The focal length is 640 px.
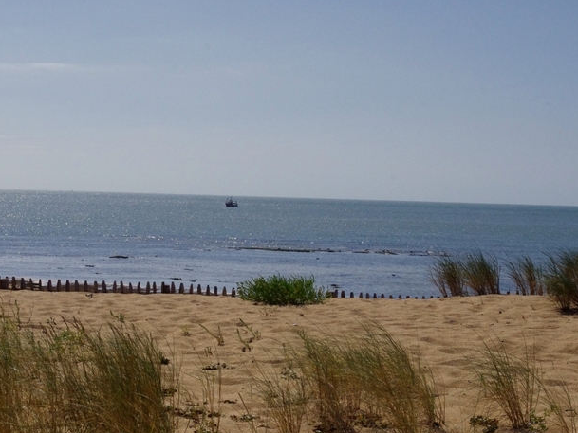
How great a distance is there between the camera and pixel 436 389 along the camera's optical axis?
4.65 m

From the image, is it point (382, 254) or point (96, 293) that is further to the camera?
point (382, 254)

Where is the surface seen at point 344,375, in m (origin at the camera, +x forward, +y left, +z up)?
(4.16, -0.36, -1.02)

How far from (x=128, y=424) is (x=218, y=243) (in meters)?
43.3

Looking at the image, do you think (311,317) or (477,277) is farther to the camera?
(477,277)

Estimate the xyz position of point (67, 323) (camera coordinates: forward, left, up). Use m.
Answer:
(7.03, 2.47, -1.20)

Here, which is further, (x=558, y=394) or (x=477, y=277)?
(x=477, y=277)

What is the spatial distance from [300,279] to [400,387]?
5.79 meters

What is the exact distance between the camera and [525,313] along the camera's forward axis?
325 inches

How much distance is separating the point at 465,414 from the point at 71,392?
8.07 feet

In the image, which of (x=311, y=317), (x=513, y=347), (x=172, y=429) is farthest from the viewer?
(x=311, y=317)

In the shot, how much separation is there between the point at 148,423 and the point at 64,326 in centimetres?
405

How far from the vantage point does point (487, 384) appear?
171 inches

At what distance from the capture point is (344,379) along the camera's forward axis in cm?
418

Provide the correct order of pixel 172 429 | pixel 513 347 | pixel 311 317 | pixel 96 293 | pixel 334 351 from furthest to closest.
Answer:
pixel 96 293
pixel 311 317
pixel 513 347
pixel 334 351
pixel 172 429

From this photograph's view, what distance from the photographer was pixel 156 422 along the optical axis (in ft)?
10.8

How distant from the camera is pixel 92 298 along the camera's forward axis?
9594mm

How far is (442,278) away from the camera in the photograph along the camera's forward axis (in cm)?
1244

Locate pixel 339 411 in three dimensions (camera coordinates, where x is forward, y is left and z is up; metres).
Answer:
(3.91, -0.30, -1.18)

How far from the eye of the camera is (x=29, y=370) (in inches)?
146

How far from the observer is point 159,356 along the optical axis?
4362mm

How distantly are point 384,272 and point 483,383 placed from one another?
24900 mm

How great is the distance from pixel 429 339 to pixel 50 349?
381 centimetres
